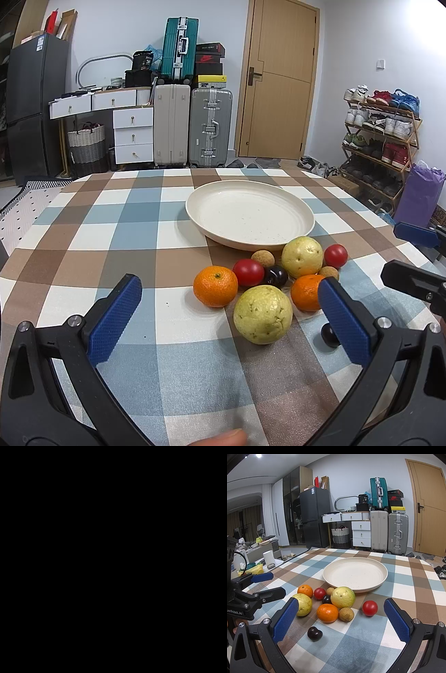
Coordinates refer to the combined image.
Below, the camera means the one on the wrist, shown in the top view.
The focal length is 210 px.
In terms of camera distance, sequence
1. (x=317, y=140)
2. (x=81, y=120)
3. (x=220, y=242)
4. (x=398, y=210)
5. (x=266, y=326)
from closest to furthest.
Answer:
(x=266, y=326) < (x=220, y=242) < (x=398, y=210) < (x=81, y=120) < (x=317, y=140)

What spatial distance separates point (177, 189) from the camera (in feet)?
1.349

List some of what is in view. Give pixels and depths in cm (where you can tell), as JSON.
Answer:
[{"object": "cream plate", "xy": [201, 202], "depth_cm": 34.4}, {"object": "door", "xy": [279, 79], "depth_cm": 191.3}, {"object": "shoe rack", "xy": [381, 137]}]

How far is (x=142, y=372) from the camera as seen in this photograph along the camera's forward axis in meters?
0.126

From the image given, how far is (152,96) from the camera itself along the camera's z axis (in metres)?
1.429

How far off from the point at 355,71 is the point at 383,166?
1.063 m

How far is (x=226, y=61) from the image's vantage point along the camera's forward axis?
5.613 feet

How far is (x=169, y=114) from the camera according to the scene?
4.948ft

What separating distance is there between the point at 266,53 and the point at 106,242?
8.043 feet

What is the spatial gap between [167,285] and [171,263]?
3.4 centimetres

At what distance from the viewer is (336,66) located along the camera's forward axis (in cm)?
160.9

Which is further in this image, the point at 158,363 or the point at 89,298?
the point at 89,298

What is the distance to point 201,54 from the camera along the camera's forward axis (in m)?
1.410

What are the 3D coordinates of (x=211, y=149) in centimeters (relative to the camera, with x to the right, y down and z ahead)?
(-9.8, -63.2, 172.3)

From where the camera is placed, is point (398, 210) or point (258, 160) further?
point (258, 160)

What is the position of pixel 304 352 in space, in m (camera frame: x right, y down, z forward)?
(0.070, 0.115, 0.150)

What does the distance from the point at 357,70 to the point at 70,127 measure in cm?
290.7

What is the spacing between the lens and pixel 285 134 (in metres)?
2.312
